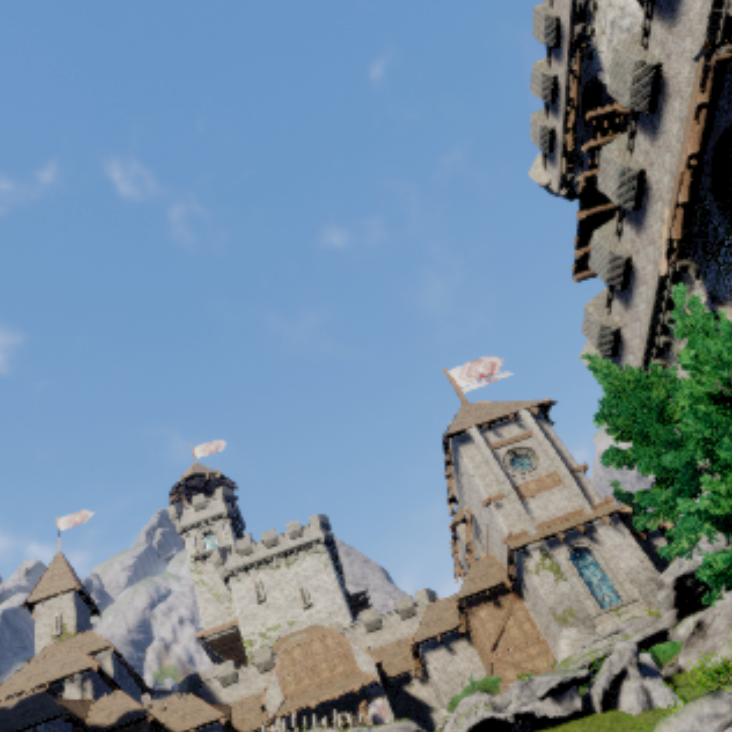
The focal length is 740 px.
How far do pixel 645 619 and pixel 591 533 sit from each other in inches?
273

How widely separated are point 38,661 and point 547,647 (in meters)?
31.4

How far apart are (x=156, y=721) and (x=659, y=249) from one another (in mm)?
32740

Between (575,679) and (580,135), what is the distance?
85.6 ft

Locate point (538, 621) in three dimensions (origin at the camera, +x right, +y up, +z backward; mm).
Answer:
(9278, -13762, -37545)

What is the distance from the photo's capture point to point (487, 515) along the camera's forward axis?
41542mm

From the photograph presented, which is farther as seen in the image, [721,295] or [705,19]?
[721,295]

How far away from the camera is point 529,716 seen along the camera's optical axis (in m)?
23.7

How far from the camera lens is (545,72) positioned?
37725mm

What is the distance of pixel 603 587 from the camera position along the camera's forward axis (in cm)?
3584

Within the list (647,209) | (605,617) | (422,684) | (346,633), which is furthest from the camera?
(346,633)

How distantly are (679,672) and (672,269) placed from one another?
54.6ft

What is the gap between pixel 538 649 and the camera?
1437 inches

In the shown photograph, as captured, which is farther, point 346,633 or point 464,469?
point 346,633

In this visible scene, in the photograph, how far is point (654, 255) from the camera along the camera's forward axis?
927 inches

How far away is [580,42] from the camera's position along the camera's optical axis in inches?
1392

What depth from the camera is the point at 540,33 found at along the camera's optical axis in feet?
121

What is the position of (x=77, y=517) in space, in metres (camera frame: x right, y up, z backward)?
(-23.75, -12.98, -61.65)

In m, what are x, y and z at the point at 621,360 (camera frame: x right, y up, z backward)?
(9.57, 0.06, -27.31)

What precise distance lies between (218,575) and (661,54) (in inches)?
2531

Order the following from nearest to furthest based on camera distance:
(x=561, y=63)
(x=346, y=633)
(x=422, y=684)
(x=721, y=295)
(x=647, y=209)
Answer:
(x=721, y=295) → (x=647, y=209) → (x=561, y=63) → (x=422, y=684) → (x=346, y=633)

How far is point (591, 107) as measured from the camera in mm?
37073

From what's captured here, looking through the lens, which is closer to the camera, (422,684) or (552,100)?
(552,100)
